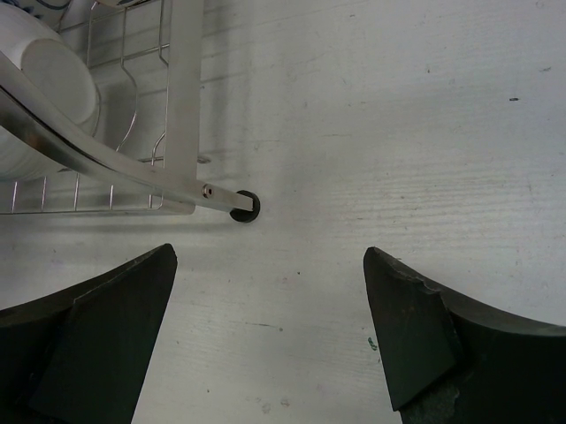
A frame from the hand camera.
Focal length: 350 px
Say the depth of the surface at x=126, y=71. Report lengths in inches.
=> 12.5 in
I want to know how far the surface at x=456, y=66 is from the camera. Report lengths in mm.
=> 211 mm
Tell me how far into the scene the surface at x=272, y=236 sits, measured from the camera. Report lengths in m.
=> 0.249 m
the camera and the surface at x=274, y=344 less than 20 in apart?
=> Yes
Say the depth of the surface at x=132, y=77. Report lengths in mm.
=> 320 mm
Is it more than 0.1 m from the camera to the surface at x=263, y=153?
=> Yes
